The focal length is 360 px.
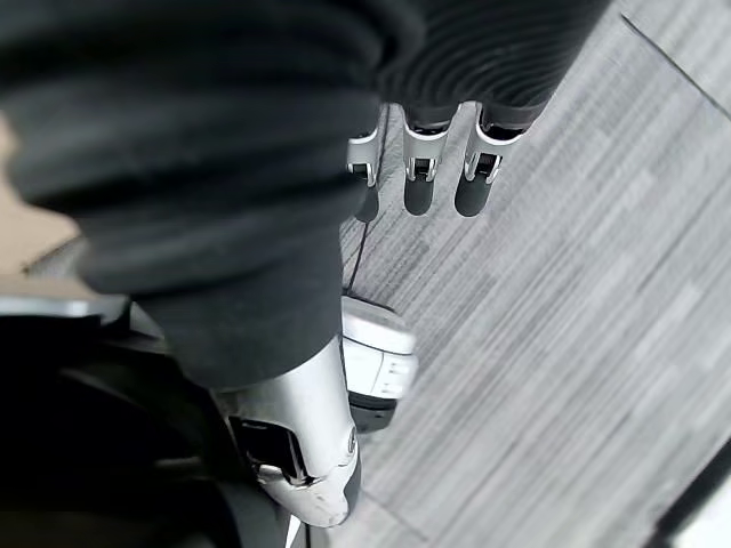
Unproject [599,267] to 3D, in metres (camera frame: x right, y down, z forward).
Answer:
(0.449, -0.040, 0.645)

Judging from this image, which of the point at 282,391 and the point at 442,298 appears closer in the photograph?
the point at 282,391

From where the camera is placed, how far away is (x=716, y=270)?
647 millimetres

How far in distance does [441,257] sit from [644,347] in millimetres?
407

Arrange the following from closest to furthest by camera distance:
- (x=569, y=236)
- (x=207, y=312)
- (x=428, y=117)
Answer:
(x=207, y=312) → (x=428, y=117) → (x=569, y=236)

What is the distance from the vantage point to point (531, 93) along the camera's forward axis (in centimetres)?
8.2

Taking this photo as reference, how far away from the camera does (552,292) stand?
2.120 ft

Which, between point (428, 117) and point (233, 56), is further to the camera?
point (428, 117)

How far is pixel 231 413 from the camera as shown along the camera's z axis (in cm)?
9.3

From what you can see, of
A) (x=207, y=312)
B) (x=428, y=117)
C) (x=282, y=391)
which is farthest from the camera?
(x=428, y=117)

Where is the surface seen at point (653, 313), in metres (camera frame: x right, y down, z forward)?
(0.554, 0.043, 0.650)

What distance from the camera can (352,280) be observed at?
2.106ft

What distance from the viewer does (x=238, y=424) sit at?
97mm

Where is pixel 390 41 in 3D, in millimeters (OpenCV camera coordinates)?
(7, -42, 61)

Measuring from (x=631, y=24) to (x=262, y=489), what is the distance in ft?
2.96

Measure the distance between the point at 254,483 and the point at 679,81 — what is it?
912mm

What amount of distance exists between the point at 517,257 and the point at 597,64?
36.2 cm

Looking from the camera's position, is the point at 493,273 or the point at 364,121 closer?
the point at 364,121

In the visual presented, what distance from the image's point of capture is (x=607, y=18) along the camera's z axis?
2.050 feet

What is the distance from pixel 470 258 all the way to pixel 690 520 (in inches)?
24.85

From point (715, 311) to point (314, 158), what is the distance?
0.90m

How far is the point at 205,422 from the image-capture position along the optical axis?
16.4 centimetres

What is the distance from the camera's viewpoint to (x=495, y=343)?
2.127 ft
